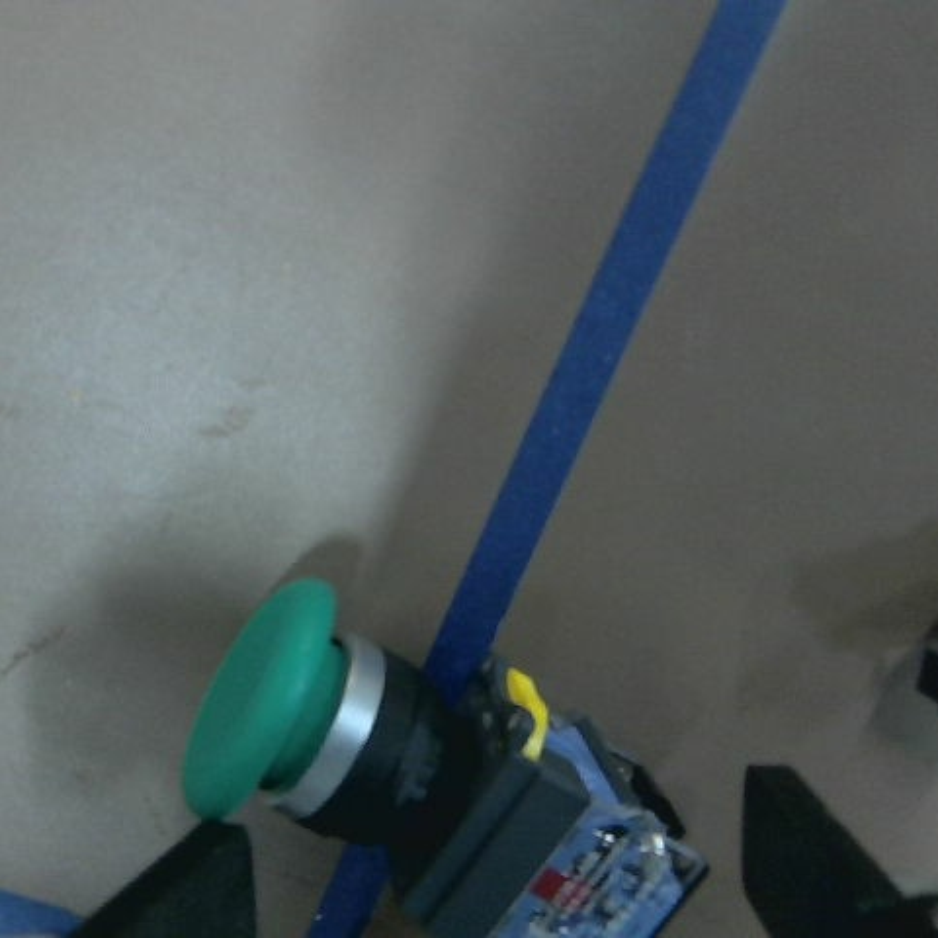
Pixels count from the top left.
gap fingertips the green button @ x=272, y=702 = 0.052 metres
